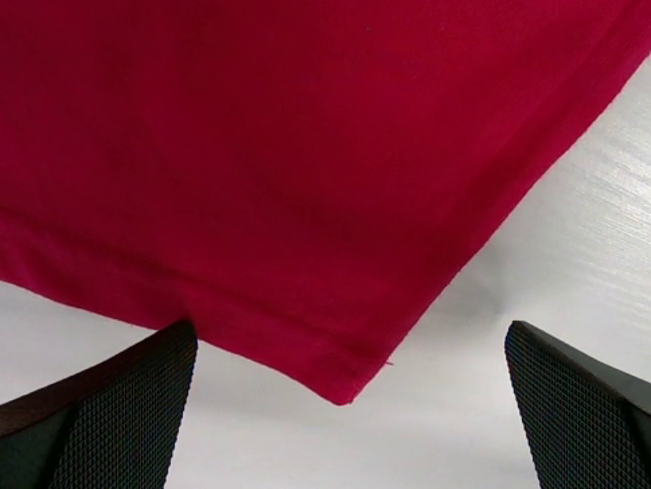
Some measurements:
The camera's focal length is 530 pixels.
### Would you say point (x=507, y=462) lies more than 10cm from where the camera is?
Yes

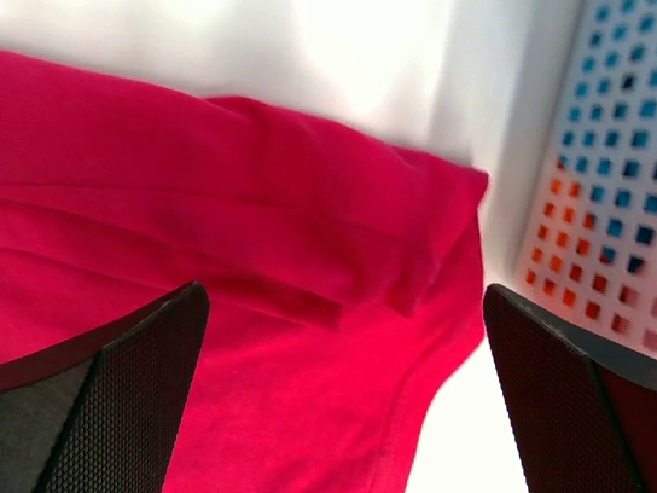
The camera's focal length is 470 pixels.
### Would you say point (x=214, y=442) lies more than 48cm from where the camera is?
No

